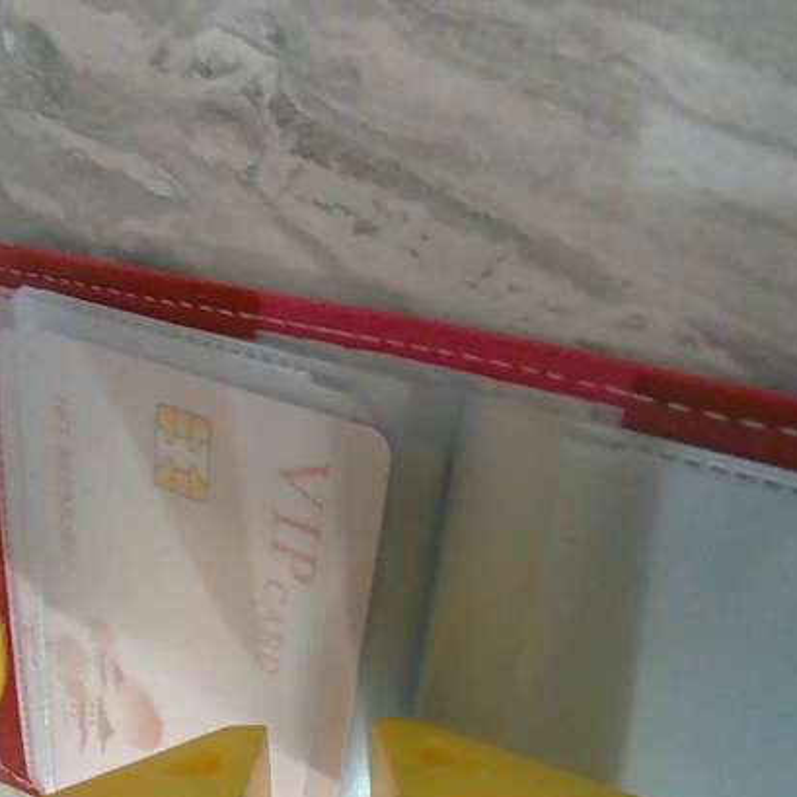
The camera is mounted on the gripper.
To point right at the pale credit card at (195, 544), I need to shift 0.7 in left and 0.8 in up.
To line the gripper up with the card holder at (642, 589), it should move 1.2 in right and 1.2 in up.
